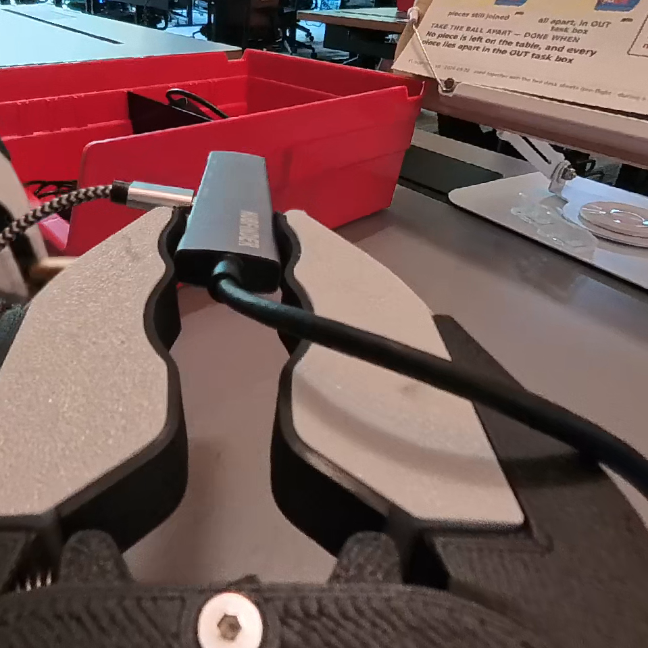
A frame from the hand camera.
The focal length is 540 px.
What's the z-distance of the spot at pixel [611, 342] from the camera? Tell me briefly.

The distance between the lens and the spot at pixel [611, 342] is 0.334 m.

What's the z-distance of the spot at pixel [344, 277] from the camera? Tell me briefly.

The distance between the lens and the spot at pixel [344, 277] is 0.105 m.

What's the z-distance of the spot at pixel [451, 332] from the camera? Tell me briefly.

The distance between the lens and the spot at pixel [451, 332] is 0.096 m.

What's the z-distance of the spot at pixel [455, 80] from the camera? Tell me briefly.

The distance between the lens and the spot at pixel [455, 80] is 0.377 m.

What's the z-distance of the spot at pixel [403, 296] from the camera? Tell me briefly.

The distance between the lens and the spot at pixel [403, 296] is 0.103 m.

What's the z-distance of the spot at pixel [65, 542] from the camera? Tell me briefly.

The distance between the lens and the spot at pixel [65, 542] is 0.063 m.

